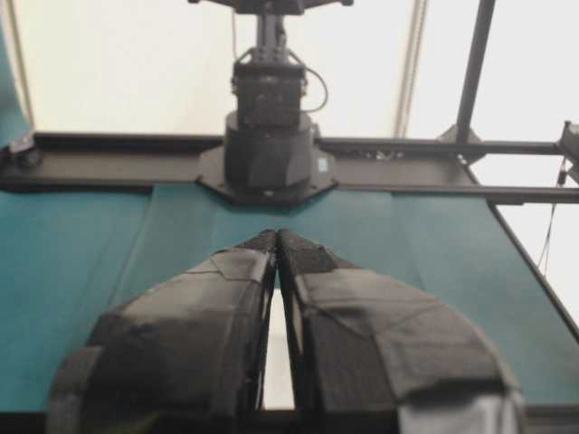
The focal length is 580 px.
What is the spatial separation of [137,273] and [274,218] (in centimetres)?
19.1

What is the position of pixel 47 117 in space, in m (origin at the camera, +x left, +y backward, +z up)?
(0.549, -1.363, 0.227)

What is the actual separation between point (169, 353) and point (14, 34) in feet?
4.474

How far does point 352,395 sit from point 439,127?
135.4 centimetres

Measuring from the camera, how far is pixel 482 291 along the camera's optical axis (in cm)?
61.9

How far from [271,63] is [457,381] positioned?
0.693 m

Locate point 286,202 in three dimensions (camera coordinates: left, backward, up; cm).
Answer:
(-1.0, -73.3, 1.4)

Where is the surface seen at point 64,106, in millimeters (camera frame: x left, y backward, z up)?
(501, -1345, 251)

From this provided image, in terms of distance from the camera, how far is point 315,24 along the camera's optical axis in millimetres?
1261

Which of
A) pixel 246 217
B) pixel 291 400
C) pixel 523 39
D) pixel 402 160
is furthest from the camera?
pixel 523 39

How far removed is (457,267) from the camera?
2.147 feet

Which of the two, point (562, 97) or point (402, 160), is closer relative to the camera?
point (402, 160)

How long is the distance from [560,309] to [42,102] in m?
1.189

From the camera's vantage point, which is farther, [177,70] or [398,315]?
[177,70]

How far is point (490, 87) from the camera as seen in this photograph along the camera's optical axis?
1274 mm

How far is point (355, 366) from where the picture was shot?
8.9cm

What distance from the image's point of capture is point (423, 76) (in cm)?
131.4

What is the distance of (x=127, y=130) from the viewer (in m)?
1.362

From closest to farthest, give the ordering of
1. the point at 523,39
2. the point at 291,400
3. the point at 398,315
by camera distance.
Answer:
the point at 398,315 → the point at 291,400 → the point at 523,39

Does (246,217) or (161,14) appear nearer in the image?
(246,217)

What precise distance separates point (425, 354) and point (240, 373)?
29mm

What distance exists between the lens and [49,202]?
0.750m

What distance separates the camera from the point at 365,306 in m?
0.099
